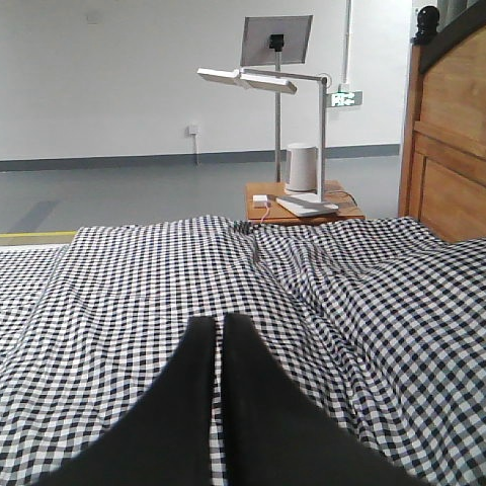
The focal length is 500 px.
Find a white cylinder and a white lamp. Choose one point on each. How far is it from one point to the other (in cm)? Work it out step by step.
White cylinder: at (302, 167), depth ≈ 191.7 cm
White lamp: at (284, 81), depth ≈ 142.6 cm
Gap in the image plane ≈ 22.8 cm
Depth gap = 191.7 - 142.6 = 49.1 cm
Distance = √(gap in the image plane² + depth gap²) = √(22.8² + 49.1²) = 54.1 cm
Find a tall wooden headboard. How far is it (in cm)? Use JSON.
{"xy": [476, 152], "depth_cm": 113.7}
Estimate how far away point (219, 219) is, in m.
1.426
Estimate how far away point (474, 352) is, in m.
0.677
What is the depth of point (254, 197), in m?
1.850
